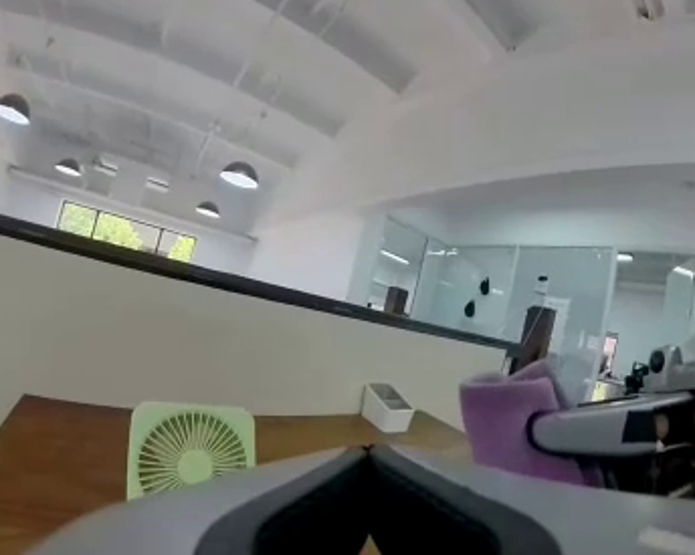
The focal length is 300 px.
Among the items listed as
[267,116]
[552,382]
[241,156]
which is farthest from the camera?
[241,156]

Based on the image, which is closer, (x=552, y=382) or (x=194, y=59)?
(x=552, y=382)

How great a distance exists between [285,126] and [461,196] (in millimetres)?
3048

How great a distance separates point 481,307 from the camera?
4032 millimetres

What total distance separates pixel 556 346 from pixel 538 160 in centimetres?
231.9

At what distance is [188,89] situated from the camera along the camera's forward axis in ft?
12.065

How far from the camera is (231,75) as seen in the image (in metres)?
3.487

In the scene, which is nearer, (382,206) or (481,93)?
(481,93)

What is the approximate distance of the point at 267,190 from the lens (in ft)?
19.113

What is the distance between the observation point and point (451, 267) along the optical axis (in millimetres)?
4634

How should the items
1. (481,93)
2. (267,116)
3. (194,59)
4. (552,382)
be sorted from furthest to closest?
(267,116) → (194,59) → (481,93) → (552,382)

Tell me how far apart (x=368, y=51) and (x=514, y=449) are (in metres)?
3.891

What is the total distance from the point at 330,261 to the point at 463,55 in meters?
2.946

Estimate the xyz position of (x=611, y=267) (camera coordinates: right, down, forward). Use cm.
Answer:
(302.9, -16.6, 280.3)

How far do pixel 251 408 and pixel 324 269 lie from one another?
12.131ft

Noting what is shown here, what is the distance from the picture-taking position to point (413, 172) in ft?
9.952

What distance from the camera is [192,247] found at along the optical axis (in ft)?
17.917

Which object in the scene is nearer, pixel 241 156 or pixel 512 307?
pixel 512 307

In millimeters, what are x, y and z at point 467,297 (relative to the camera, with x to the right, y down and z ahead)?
(1773, 287, 4267)

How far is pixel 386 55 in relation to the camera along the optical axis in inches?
118.29

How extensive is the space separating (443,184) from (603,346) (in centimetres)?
252.2

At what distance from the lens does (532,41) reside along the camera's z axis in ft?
6.996

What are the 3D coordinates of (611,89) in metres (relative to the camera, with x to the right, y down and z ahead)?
(1.791, -1.355, 1.506)
